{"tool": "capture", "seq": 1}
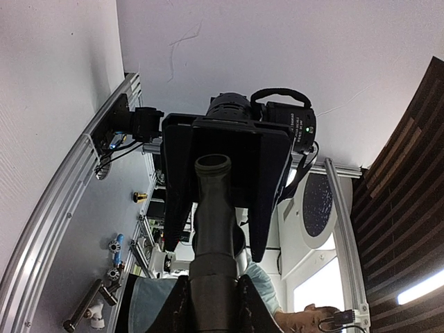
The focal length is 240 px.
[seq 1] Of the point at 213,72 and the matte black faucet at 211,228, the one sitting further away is the point at 213,72.
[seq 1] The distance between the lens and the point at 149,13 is 0.537 metres.
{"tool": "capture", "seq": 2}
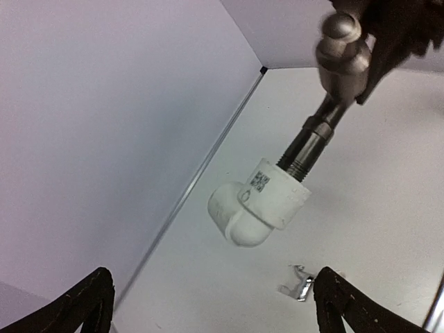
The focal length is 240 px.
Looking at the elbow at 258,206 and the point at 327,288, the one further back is the elbow at 258,206.
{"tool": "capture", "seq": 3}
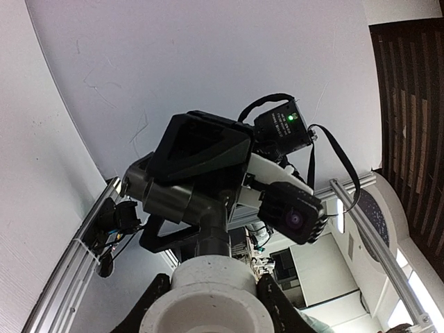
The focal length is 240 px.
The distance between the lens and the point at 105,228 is 0.600 metres.
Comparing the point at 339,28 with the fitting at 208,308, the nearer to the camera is the fitting at 208,308.
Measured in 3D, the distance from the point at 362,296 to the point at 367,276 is 0.813 metres.
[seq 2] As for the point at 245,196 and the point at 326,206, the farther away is the point at 326,206.
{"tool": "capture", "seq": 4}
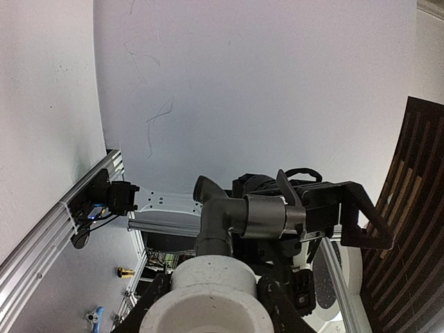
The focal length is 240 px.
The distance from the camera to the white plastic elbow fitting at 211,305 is 0.072 metres.
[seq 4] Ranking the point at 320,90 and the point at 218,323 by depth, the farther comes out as the point at 320,90.
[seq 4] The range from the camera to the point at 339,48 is 0.537 metres.
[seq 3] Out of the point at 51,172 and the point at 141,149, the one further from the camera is the point at 141,149.
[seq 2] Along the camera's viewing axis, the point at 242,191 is 0.134 metres out.
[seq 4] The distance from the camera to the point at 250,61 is 0.586 metres.
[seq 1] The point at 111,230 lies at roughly 0.658 metres from the camera.
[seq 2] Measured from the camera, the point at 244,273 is 0.493 metres away.
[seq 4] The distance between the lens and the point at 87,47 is 0.530 metres.
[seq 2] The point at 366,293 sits 0.321 metres from the camera.
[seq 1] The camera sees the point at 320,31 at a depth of 0.525 metres.
